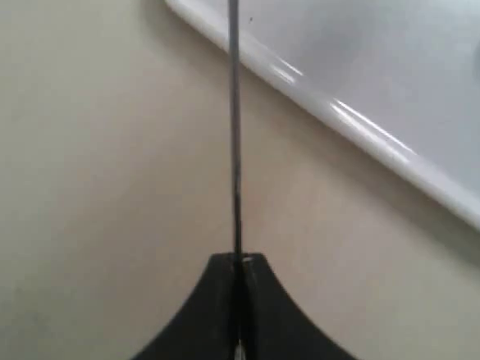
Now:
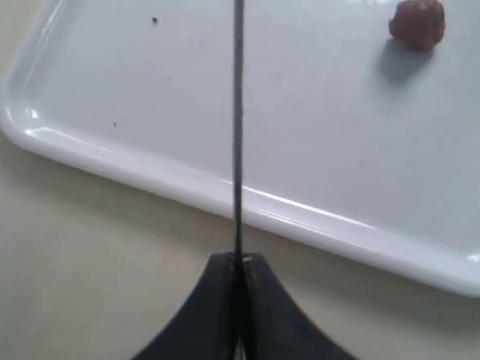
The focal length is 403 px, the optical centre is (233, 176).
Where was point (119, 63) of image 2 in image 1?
out of view
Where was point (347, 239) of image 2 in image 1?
[418, 172]
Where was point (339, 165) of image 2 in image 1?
[429, 114]
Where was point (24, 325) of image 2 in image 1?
[137, 157]
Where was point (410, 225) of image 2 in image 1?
[470, 179]
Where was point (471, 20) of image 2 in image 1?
out of view
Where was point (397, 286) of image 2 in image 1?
[444, 221]
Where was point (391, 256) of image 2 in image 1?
[449, 196]
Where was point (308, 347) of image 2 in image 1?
on the gripper
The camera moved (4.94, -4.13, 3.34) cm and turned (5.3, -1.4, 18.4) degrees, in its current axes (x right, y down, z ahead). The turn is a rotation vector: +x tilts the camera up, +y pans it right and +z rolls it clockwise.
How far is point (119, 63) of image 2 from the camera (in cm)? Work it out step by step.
Match in image 1: out of view, so can't triangulate
Depth by eye: about 21.1 cm
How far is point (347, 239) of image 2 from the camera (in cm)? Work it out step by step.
Match in image 1: (418, 172)
Lens distortion: small
With the camera's turn undone = (418, 172) rotated by (-5.3, 1.4, -18.4) degrees = (424, 149)
Shift in y = 149 - 239 = -90 px
Pixels from centre = 149 - 176 = -27 px
Depth = (focal length * move down - pixels from centre * move ahead) / shift = (403 * (-4.13) - (-27) * 3.34) / (-90) = (-1664.39 - (-90.18)) / (-90) = -1574.21 / (-90) = 17.5 cm
